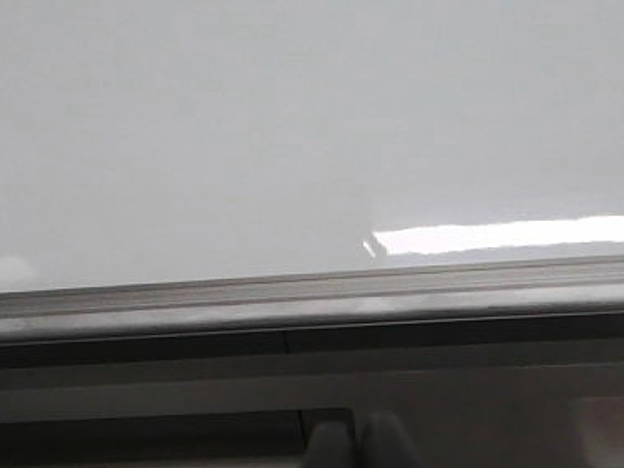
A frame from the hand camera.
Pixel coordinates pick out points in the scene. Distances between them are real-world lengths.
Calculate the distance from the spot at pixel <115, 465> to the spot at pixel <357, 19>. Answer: 254 millimetres
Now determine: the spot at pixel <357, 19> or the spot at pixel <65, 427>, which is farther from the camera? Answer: the spot at pixel <65, 427>
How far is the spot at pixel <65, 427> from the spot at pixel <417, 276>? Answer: 203 millimetres
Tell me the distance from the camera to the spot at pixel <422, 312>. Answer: 309 millimetres
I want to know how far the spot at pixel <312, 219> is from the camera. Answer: 322 millimetres
